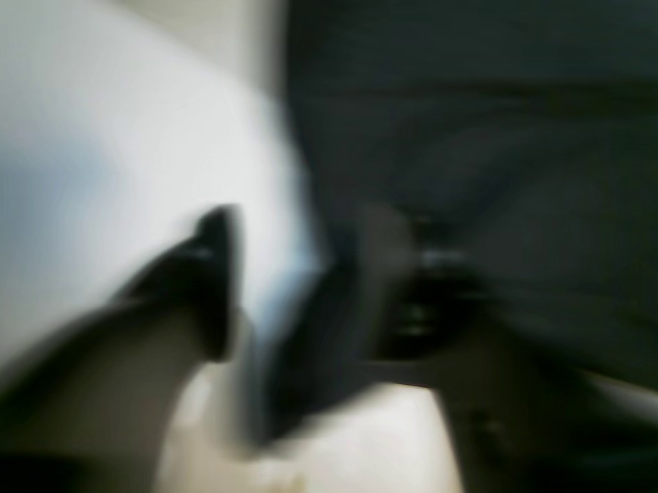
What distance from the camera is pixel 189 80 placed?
0.245 meters

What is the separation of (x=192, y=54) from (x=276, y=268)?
16.6 cm

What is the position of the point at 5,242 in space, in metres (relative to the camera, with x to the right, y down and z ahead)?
(-0.188, -0.003, 0.205)

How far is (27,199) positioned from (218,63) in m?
0.147

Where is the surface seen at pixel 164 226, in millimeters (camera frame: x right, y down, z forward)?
(-99, -12, 220)

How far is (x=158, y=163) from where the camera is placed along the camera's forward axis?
0.229 m

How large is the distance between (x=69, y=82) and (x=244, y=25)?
0.402 ft

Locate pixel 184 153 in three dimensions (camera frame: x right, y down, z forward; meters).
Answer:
(-0.092, -0.059, 0.232)

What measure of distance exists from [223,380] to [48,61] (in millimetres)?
239

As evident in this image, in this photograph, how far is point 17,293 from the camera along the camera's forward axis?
0.200 metres

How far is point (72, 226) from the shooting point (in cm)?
21.3

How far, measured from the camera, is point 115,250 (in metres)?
0.213

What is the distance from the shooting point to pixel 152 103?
238 millimetres

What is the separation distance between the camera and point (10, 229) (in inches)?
8.16

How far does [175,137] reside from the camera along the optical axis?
23.4 cm

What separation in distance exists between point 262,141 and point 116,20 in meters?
0.144

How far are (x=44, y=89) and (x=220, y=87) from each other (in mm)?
113

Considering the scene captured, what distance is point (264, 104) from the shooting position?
227mm
